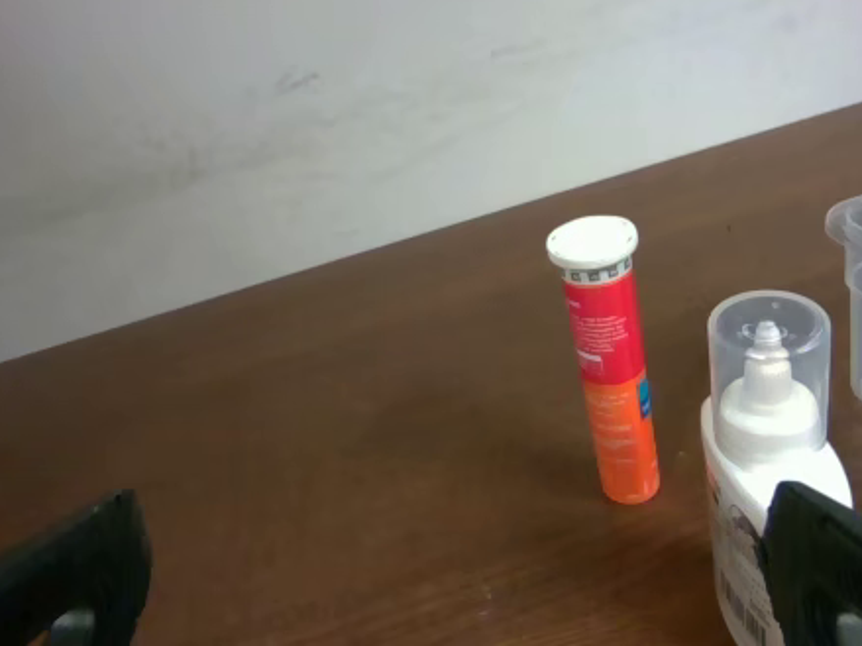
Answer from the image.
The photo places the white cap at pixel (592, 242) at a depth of 24.0 cm.
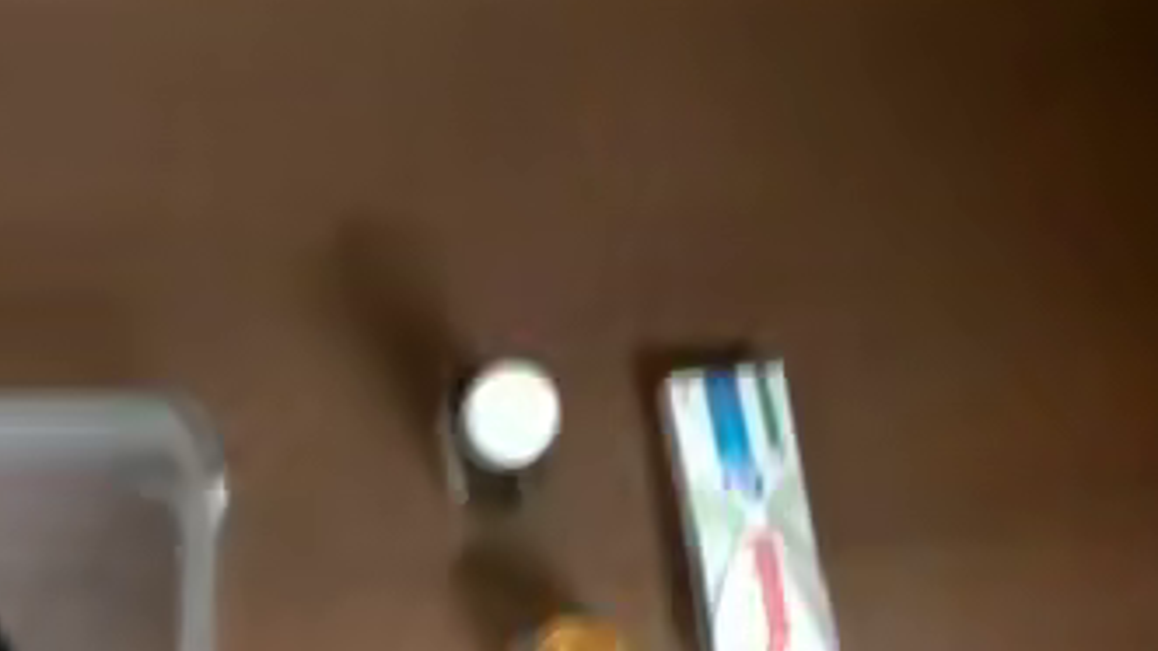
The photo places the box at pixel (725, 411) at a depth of 46.2 cm.
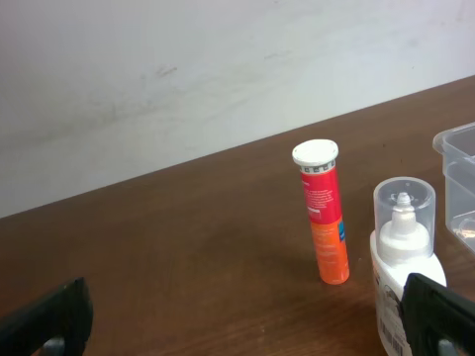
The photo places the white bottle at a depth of 18.0 cm.
